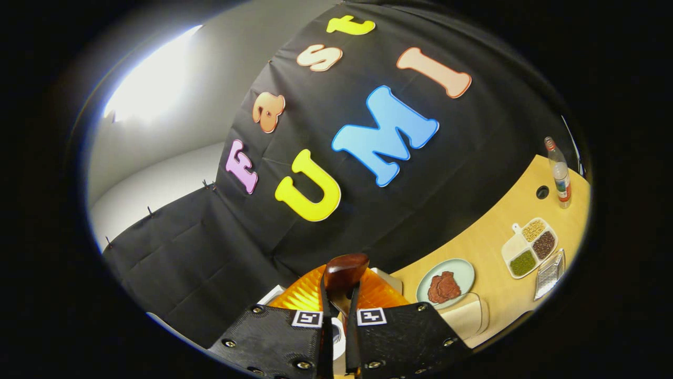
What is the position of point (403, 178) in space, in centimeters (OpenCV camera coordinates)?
(23.2, -5.8, 56.9)

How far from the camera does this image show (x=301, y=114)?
2.085ft

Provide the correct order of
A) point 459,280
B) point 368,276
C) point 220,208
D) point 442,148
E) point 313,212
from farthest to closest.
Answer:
point 220,208, point 313,212, point 442,148, point 459,280, point 368,276

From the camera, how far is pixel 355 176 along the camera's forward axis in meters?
0.632

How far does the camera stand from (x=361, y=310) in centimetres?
6.3

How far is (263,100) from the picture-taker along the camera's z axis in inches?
26.80

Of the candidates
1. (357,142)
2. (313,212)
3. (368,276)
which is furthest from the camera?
(313,212)

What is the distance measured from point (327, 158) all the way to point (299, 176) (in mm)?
157

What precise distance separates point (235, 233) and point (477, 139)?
4.655 ft

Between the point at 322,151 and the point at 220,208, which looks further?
the point at 220,208

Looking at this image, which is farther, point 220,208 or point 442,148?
point 220,208

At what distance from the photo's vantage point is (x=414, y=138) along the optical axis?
51.1cm

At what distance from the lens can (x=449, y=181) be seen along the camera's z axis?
1.654 feet

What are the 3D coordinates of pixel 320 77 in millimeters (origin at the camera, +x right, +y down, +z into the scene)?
(-71, -545, 555)

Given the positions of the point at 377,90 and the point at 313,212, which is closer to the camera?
the point at 377,90

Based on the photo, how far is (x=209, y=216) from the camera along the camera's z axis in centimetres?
96.1

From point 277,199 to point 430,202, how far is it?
68.5 centimetres

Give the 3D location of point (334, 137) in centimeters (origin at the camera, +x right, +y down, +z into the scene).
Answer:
(-1.3, -23.6, 61.5)

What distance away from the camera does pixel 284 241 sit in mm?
886

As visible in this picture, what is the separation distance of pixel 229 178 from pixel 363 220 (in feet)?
2.875

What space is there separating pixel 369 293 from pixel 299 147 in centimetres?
68.6

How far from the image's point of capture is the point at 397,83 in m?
0.460

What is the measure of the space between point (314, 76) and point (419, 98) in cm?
44.5
